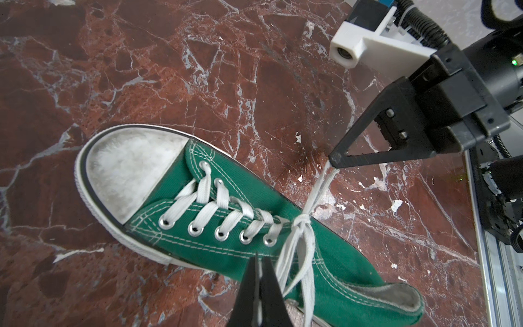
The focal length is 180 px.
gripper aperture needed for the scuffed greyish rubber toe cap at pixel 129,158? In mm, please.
51 mm wide.

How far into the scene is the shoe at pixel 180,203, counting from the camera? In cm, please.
It's 12.1 cm away.

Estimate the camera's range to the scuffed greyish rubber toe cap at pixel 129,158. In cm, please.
It's roughly 12.2 cm from the lens.

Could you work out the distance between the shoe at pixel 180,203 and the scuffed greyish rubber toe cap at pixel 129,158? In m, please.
0.044 m or so.

